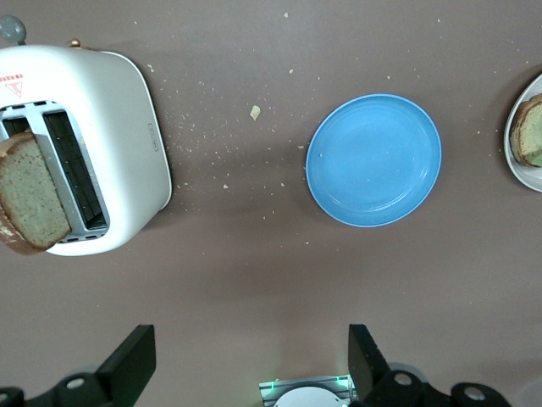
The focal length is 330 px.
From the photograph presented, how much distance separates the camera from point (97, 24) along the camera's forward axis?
1.417ft

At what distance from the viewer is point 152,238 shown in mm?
546

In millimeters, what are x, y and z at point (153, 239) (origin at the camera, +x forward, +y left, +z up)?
(547, 201, -54)

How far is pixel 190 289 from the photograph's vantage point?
0.583 m

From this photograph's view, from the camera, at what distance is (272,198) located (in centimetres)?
52.2

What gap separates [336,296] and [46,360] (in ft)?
1.909

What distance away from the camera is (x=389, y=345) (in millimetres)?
631

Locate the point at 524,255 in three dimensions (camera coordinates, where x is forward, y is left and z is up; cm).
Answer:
(56.1, -43.2, -8.3)

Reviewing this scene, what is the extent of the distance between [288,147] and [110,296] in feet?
1.359

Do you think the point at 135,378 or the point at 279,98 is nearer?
the point at 135,378

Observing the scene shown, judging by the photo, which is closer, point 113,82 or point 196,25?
point 113,82

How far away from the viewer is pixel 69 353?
2.082 ft

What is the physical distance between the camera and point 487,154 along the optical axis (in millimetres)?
498

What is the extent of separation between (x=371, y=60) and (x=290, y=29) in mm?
118

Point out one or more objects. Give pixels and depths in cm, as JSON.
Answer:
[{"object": "toaster", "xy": [111, 144], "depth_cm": 34.0}]

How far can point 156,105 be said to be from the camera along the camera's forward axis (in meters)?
0.469

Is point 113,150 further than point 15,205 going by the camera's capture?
Yes

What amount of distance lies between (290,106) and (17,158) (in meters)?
0.328
